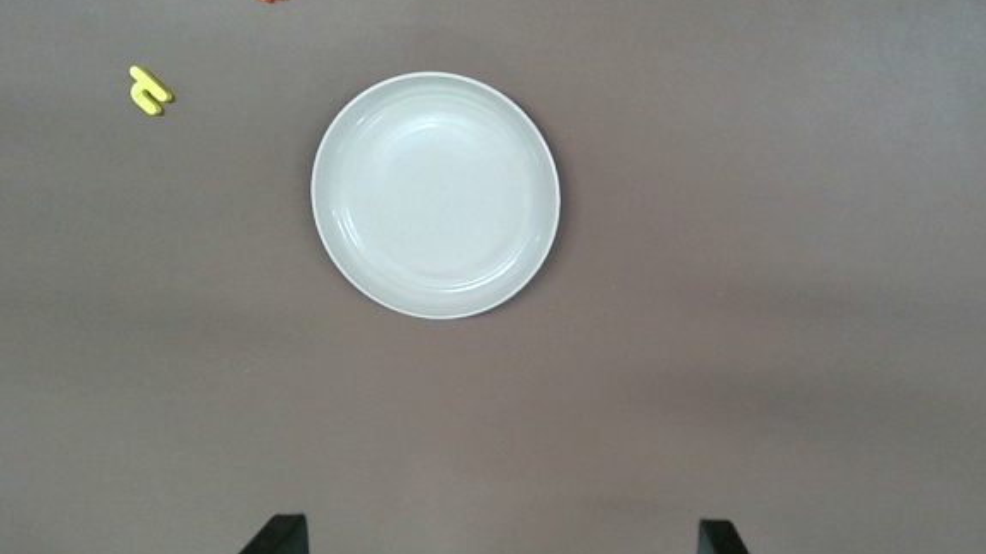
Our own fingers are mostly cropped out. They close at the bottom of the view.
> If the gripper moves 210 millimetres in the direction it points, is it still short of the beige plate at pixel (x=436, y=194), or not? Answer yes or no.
yes
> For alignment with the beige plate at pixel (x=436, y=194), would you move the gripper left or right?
left
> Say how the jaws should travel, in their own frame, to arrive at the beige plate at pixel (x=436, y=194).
82 millimetres left / 95 millimetres up / 399 millimetres forward
